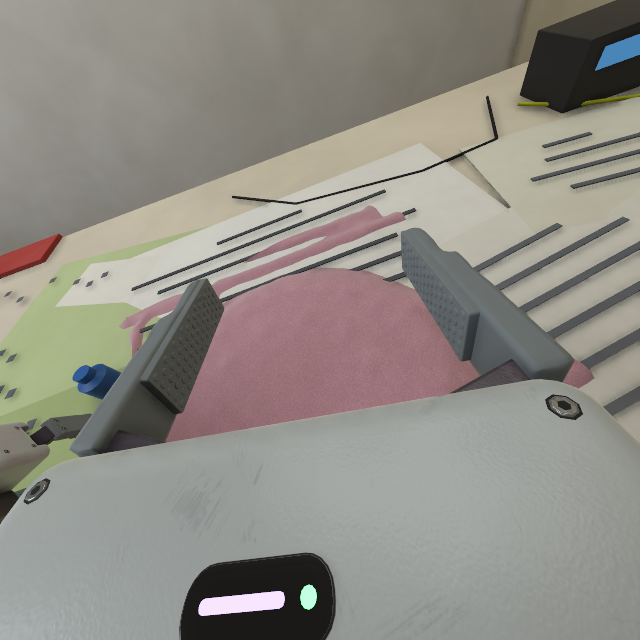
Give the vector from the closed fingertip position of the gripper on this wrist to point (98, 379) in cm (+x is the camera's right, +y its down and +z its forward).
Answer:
(-28.9, 10.6, 20.6)

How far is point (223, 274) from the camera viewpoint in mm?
477

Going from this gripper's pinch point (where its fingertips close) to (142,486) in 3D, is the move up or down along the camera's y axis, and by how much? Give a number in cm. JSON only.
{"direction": "down", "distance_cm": 5.5}

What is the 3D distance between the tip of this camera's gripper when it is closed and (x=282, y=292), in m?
0.253

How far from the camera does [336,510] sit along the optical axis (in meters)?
0.037

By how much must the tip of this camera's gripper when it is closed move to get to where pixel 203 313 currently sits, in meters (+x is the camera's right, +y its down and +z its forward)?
(-0.050, 0.022, -0.013)

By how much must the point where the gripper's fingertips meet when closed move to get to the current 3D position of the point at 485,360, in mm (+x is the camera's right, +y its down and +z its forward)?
(59, 38, -64)

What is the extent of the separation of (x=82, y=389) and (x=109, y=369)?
3.6 centimetres

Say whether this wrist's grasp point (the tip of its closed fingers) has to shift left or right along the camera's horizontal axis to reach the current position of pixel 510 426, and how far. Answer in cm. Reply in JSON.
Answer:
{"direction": "right", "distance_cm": 3.7}

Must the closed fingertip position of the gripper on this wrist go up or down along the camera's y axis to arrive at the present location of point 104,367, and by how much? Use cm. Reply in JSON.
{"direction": "down", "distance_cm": 9.2}

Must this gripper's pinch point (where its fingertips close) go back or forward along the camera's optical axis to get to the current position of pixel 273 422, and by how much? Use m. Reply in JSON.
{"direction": "forward", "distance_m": 0.141}

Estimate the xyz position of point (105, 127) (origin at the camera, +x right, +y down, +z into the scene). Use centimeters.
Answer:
(-99.2, -89.0, 120.5)

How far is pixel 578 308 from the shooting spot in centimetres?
28.2

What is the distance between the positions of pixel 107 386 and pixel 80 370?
0.038 meters

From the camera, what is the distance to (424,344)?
11.34 inches

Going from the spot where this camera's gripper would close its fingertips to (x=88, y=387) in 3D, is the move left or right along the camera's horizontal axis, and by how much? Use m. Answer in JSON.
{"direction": "left", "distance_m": 0.299}

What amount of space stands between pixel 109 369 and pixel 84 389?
0.035m

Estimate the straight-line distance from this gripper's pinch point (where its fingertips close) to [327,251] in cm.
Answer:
30.9

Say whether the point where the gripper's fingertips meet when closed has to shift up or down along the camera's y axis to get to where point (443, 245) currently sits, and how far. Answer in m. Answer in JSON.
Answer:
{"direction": "up", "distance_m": 0.083}

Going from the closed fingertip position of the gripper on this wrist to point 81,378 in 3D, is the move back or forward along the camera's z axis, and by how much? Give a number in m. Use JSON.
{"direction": "forward", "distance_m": 0.195}
